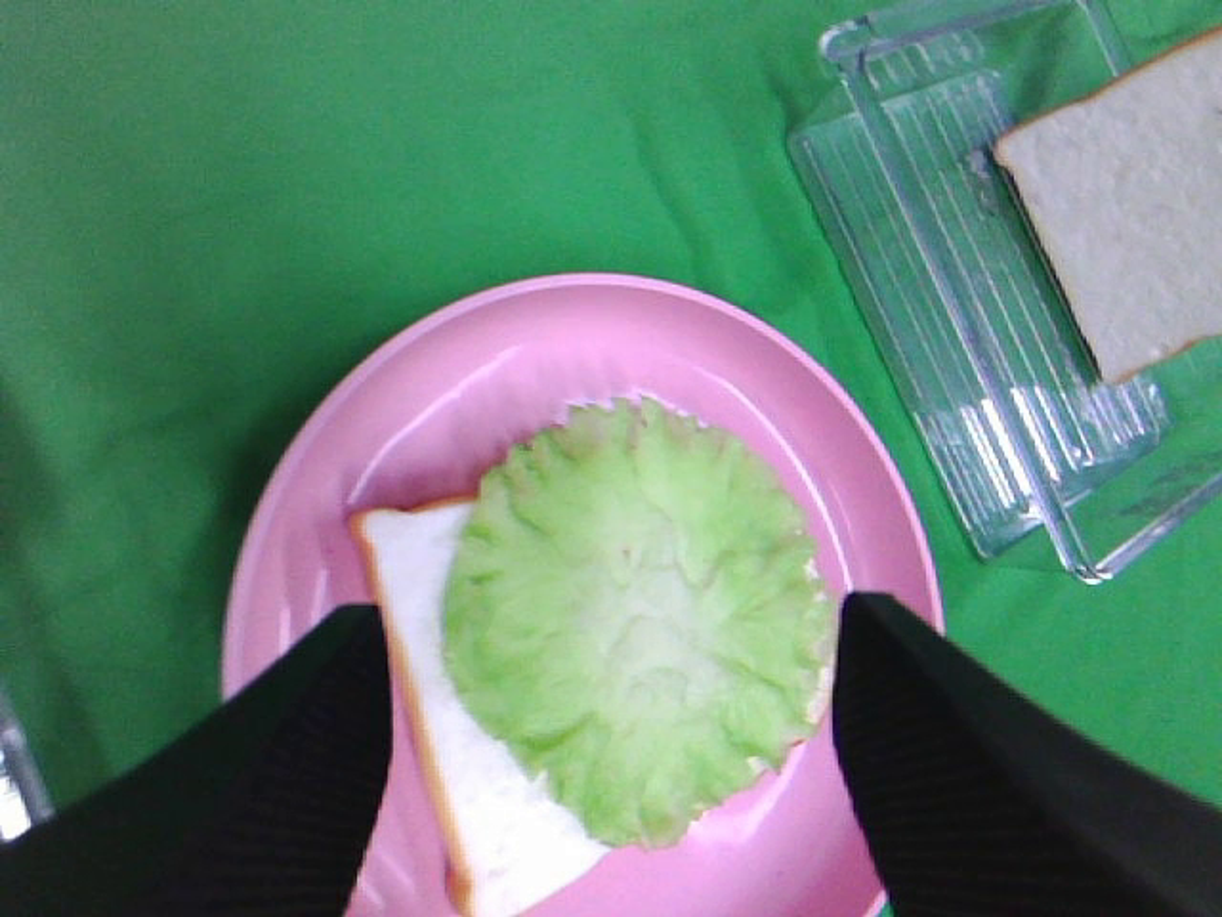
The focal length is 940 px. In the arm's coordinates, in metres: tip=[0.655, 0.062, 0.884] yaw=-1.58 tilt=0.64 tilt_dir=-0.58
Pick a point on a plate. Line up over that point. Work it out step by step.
Plate: pixel (493, 367)
Spot straight below the gripper: (401, 616)
Offset right in the picture ≈ 0.026 m
Offset up in the picture ≈ 0.069 m
Picture right, in the arm's axes = (cos(yaw), sin(yaw)) = (cos(-1.58), sin(-1.58)) = (-0.009, -1.000)
Picture up, in the arm's axes = (-sin(yaw), cos(yaw)) = (1.000, -0.009)
Move = offset right × picture right + offset up × picture up = 0.026 × (-0.009, -1.000) + 0.069 × (1.000, -0.009) = (0.069, -0.027) m
New position = tip + move = (0.655, 0.062) + (0.069, -0.027) = (0.724, 0.035) m
Length of the move = √(0.069² + (-0.027)²) = 0.074 m
Lined up before moving (within 0.02 m)? 0.074 ≥ 0.02, so no
